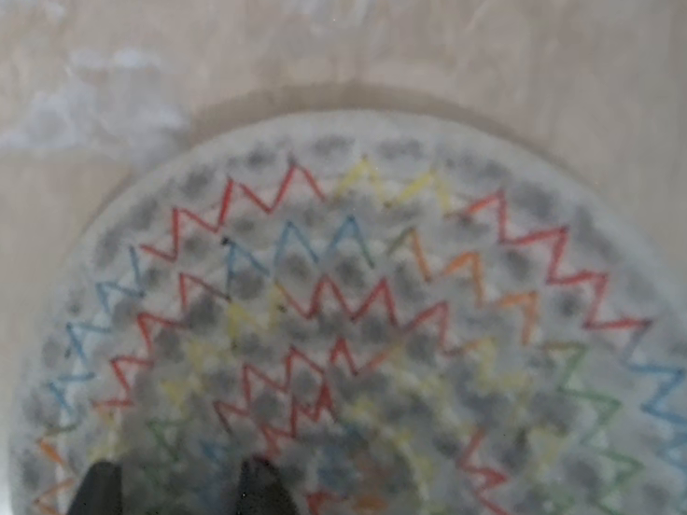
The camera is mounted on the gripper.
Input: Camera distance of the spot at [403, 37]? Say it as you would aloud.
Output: Ninety-four millimetres
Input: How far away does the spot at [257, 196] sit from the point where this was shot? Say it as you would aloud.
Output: Ninety-eight millimetres
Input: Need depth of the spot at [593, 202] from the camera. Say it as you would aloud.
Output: One hundred one millimetres
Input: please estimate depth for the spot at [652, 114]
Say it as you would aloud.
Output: One hundred one millimetres
